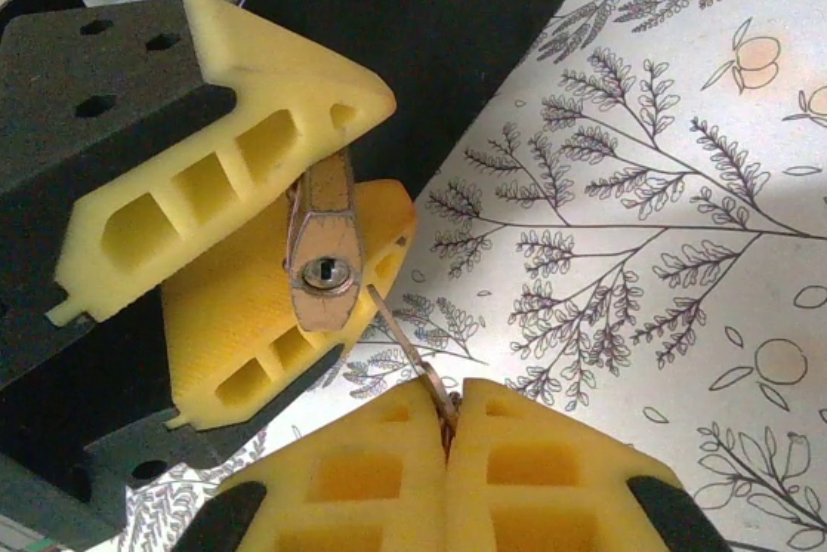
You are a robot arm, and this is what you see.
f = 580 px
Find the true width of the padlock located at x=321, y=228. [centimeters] 1.2
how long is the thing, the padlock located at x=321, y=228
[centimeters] 3.1
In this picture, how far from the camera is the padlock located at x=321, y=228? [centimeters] 9.2
